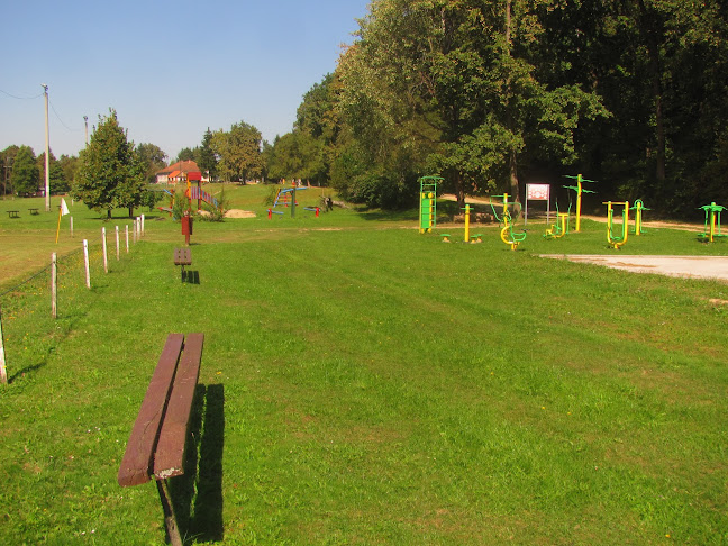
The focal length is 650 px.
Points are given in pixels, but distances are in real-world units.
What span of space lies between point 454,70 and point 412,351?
1039 inches

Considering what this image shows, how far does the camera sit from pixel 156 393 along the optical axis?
185 inches

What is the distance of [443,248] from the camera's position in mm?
20500

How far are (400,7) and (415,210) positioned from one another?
1628 cm

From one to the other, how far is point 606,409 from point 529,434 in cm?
103

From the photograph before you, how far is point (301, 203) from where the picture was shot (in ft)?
195

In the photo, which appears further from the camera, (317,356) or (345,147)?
(345,147)

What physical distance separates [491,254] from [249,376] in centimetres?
1249

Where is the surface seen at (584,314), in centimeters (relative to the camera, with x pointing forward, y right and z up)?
(1023, 345, -64)

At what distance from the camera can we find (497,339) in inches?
342

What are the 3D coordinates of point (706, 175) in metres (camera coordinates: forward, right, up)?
(31.17, 16.30, 4.63)

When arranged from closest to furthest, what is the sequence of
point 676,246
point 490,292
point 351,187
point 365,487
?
1. point 365,487
2. point 490,292
3. point 676,246
4. point 351,187

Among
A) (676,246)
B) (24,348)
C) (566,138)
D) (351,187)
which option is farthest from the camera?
(351,187)

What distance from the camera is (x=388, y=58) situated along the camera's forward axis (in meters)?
34.6

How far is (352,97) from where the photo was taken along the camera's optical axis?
114ft

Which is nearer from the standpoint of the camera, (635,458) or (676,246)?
(635,458)

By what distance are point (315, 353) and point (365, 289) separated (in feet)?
16.1

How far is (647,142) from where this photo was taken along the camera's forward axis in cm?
3800

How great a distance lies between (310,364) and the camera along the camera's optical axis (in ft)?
24.6

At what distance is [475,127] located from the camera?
114 ft

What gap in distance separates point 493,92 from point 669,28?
864 centimetres

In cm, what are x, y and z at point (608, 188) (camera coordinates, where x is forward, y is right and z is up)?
(4138, 1545, 536)

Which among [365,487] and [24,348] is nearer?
[365,487]
